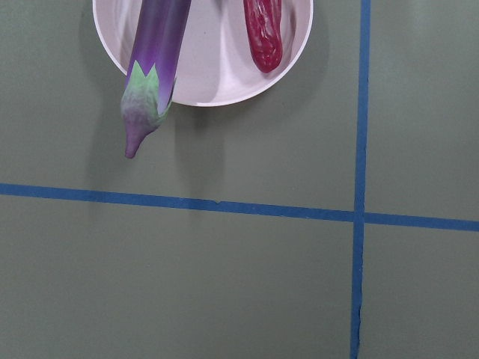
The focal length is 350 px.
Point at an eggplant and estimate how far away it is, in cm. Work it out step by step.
Position in the image: (161, 44)
Opposite edges: (127, 72), (174, 81)
Size in the image = sqrt((174 - 127)**2 + (81 - 72)**2) = 48 px
True size ~ 3.6 cm
Distance from the camera = focal length * true size / size in the image = 350 * 3.6 / 48 = 26.2 cm
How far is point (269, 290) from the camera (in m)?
0.317
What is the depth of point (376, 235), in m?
0.328
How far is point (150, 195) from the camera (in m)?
0.319
